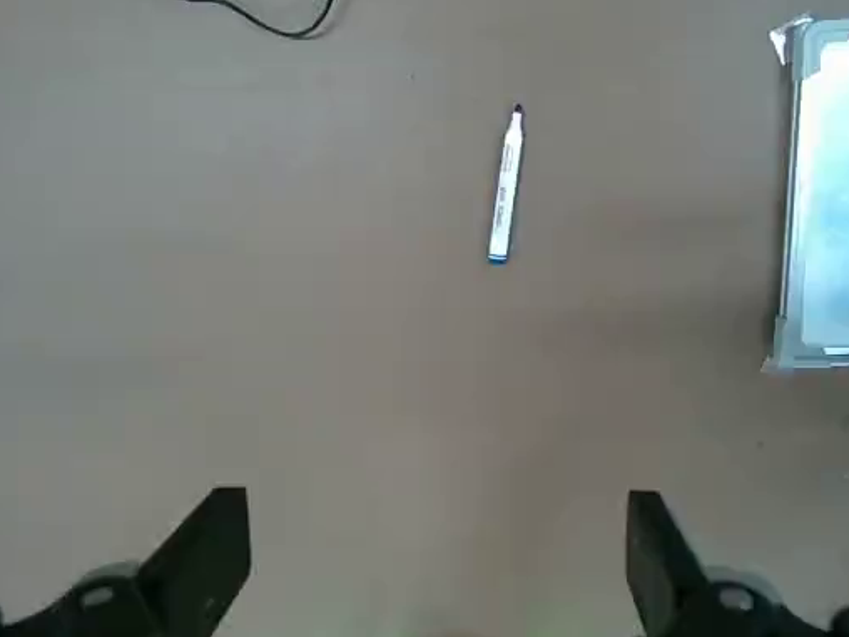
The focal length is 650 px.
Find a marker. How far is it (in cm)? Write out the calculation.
Position in the image: (507, 186)
Edge pixels: (497, 263), (517, 104)
Span in the image = sqrt((517 - 497)^2 + (263 - 104)^2) = 160 px
Physical span: about 13.8 cm
Distance from the camera = focal length * physical span / span in the image = 650 * 13.8 / 160 = 56.1 cm
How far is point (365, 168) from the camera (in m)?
0.571
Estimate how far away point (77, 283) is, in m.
0.597
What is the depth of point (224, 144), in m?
0.570
